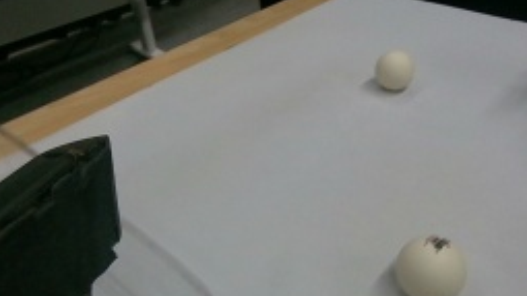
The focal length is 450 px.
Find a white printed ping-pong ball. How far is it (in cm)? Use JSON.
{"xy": [430, 261], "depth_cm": 25.1}
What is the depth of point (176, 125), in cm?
43.3
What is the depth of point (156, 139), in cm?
41.5
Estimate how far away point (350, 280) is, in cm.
28.7
